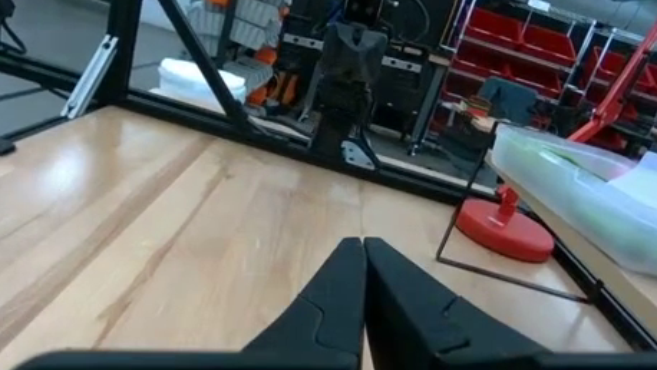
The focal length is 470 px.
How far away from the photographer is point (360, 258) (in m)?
0.09

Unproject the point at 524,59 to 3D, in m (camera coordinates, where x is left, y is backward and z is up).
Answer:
(-1.711, -4.078, 1.101)

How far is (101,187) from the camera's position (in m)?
0.48

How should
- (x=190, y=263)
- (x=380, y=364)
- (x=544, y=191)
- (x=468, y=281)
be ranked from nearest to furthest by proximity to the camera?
(x=380, y=364)
(x=544, y=191)
(x=190, y=263)
(x=468, y=281)

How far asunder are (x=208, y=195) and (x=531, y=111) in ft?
10.88

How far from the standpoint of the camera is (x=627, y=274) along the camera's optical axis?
0.27 meters

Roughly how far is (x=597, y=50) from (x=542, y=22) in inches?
21.07

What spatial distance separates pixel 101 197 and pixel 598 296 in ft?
1.95

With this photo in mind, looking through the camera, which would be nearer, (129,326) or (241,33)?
(129,326)

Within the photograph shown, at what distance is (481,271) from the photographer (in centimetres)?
57.0

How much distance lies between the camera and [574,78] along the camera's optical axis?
4126 millimetres

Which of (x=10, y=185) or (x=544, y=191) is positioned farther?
(x=10, y=185)

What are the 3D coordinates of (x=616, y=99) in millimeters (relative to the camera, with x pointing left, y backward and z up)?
(-445, -724, 132)

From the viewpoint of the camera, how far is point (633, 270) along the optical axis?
273 mm

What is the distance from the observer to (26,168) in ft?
1.55

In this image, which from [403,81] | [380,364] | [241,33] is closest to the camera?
[380,364]

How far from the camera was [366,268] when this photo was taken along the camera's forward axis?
0.288 ft

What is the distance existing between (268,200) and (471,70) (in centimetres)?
386.6

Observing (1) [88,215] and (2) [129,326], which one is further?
(1) [88,215]

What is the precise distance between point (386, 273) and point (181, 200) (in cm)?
45.8

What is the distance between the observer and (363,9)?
22.45 inches

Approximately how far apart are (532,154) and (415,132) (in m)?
3.55

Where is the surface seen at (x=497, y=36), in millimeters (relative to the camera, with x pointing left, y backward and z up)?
(-1474, -4070, 1302)
